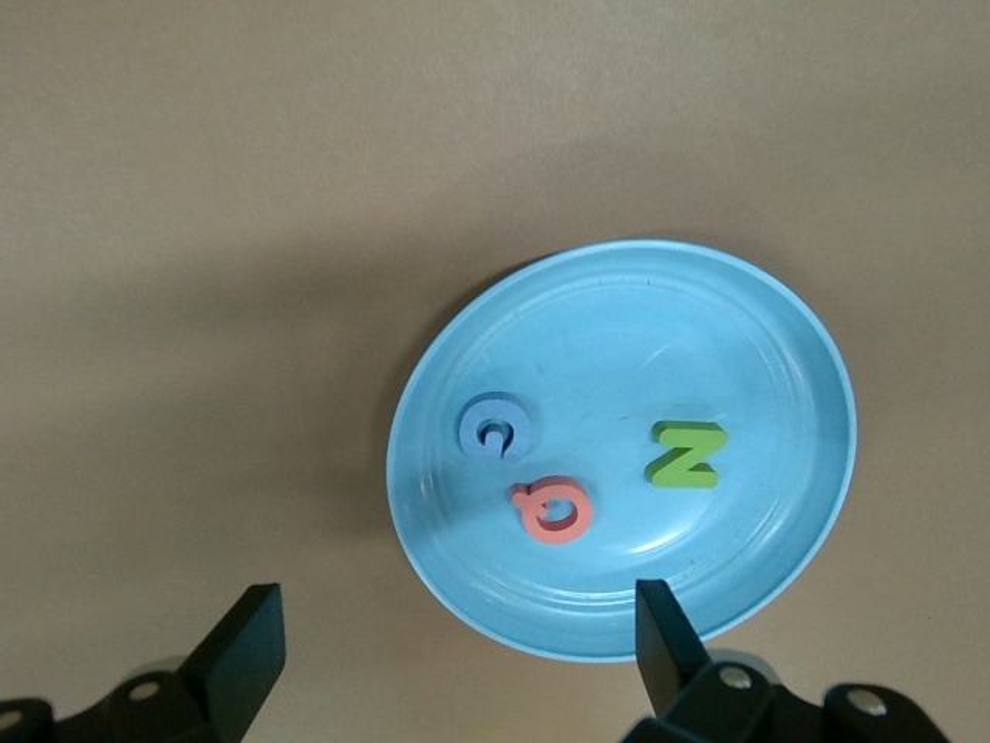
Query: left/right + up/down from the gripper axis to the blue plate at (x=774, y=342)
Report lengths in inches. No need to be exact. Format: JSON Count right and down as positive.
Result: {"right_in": 5, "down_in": -2}
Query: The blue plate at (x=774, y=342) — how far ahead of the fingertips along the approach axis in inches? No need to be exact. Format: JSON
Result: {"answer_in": 4}
